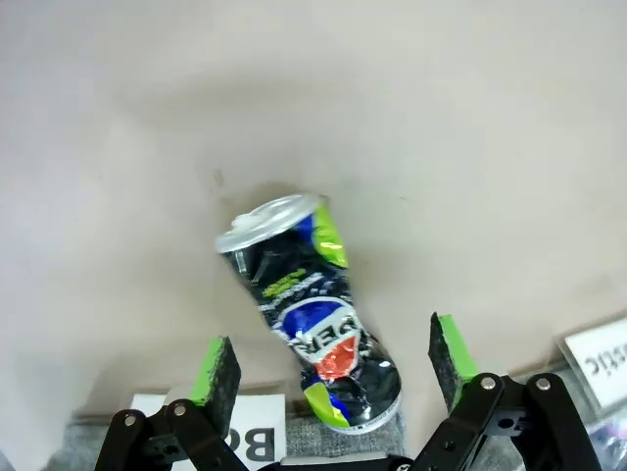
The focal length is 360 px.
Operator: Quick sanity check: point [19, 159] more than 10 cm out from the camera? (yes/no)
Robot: yes
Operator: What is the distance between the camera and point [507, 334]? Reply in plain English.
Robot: The depth is 23.3 cm.
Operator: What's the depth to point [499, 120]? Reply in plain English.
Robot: I'd estimate 19.3 cm.
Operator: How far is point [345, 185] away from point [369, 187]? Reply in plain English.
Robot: Roughly 1.4 cm.
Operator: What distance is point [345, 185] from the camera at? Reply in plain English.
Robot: About 19.4 cm from the camera.
